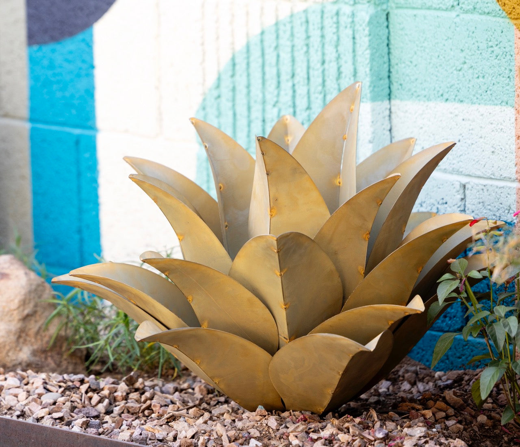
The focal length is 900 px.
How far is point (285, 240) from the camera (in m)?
0.62
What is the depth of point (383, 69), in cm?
93.7
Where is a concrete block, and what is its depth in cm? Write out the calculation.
Pixel: (64, 196)
Endpoints: (60, 129), (70, 269)
Size in pixels = √((70 − 60)² + (269 − 129)²) = 140 px
True size ≈ 19.0 cm
Distance from the camera = focal length × true size / size in pixels = 900 × 19.0 / 140 = 122.1 cm
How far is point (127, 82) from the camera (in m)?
1.13
